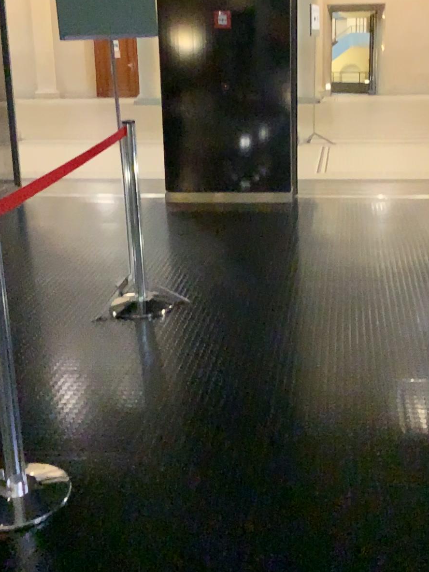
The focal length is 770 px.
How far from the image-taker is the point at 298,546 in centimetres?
234

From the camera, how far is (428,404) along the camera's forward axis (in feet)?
10.2

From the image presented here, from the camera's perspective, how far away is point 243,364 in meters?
3.42

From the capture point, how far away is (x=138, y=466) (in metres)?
2.77

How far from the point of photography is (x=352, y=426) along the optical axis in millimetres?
2963

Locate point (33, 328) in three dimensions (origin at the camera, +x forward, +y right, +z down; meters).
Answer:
(3.83, -0.88, 0.20)

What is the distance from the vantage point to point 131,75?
3.91 meters

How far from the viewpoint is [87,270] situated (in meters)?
4.24

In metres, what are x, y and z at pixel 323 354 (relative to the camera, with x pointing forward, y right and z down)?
(3.57, 0.50, 0.31)

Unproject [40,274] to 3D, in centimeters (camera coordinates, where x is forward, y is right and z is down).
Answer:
(420, -93, -7)

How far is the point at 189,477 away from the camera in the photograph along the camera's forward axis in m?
2.71

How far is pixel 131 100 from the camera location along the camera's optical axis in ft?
13.0

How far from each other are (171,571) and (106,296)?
2.11 metres

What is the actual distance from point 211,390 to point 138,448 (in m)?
0.47
